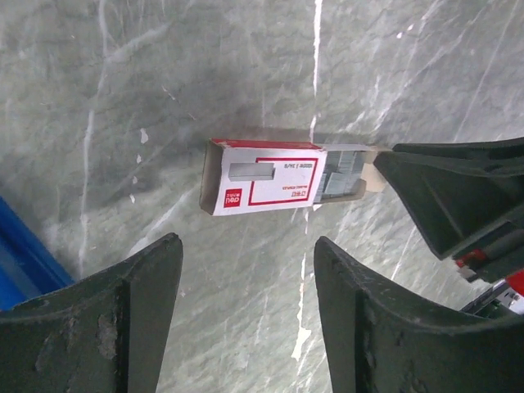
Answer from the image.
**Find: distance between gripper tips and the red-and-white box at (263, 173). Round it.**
Close to 2 in.

